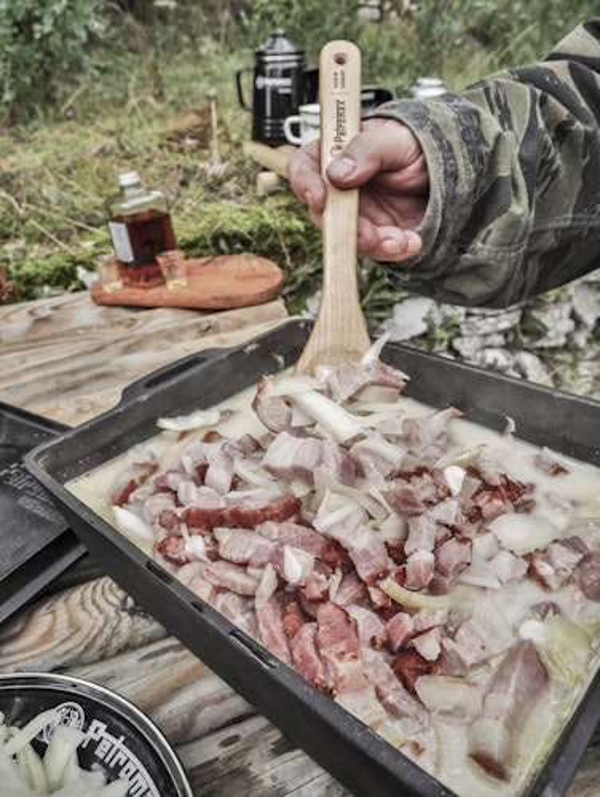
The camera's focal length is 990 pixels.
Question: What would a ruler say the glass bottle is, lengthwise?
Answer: Approximately 0.16 metres

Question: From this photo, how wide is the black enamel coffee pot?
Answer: Approximately 0.20 metres

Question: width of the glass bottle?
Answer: Approximately 0.09 metres

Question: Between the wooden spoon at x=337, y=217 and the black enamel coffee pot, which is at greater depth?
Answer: The black enamel coffee pot

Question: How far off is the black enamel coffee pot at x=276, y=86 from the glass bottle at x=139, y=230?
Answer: Approximately 0.52 metres

